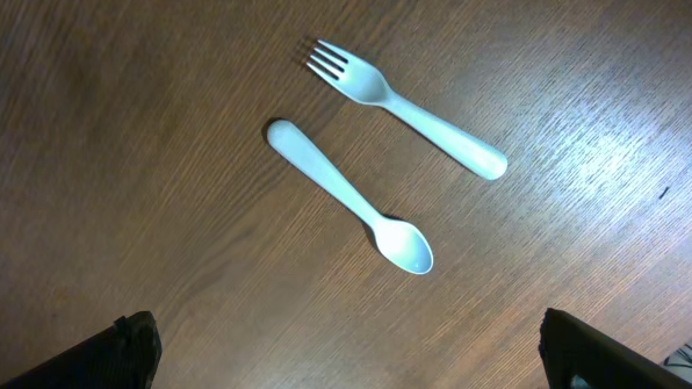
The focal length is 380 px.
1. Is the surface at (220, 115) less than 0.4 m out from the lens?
Yes.
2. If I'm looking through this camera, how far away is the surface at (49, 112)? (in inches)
10.2 in.
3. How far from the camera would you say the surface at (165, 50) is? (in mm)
248 mm.
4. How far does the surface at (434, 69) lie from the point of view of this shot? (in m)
0.257 m.
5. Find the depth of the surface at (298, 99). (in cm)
26.0 cm.
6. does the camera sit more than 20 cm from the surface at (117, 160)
Yes.
